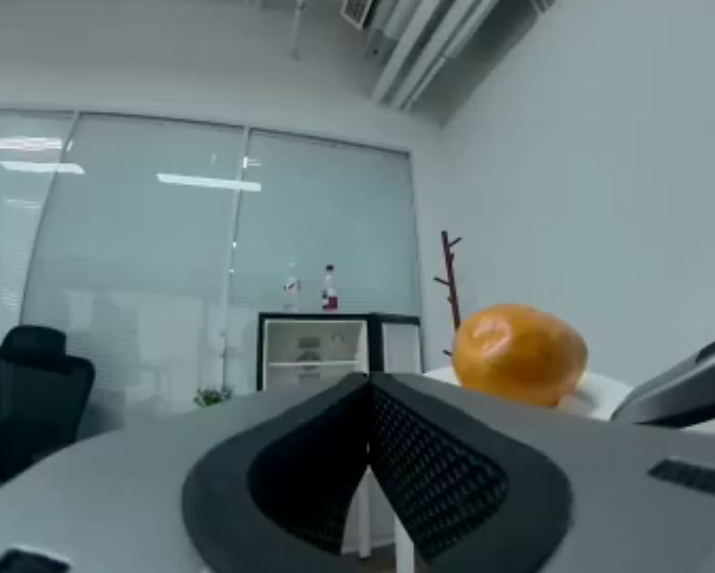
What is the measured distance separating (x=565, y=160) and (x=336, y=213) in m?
1.21

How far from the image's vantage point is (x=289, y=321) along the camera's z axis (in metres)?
1.14

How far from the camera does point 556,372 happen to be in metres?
0.17

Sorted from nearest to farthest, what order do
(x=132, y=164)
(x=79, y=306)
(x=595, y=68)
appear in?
(x=595, y=68)
(x=79, y=306)
(x=132, y=164)

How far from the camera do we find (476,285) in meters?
1.76

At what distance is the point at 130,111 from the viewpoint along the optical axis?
4.825 ft

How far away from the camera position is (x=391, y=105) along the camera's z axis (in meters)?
1.99

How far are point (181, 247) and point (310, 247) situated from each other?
26.65 inches

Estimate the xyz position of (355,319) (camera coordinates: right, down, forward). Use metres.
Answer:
(-0.008, 0.123, 1.200)

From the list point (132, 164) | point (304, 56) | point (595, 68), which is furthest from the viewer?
point (304, 56)

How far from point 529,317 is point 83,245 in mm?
1927

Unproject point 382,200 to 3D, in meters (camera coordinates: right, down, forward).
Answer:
(0.155, -0.518, 1.883)

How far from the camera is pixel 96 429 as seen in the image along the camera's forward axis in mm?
1285

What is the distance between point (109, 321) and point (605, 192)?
7.335 ft

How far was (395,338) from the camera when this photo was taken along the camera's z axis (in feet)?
4.21

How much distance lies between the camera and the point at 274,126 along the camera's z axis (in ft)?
5.66

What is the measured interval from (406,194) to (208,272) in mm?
1244

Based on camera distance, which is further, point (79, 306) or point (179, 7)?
point (179, 7)

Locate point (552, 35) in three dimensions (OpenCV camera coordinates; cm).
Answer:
(93.8, -114.1, 105.7)

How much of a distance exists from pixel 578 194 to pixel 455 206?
913 mm

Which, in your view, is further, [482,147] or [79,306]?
[482,147]

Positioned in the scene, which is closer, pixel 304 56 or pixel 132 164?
pixel 132 164

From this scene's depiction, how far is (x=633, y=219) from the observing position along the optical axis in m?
0.88
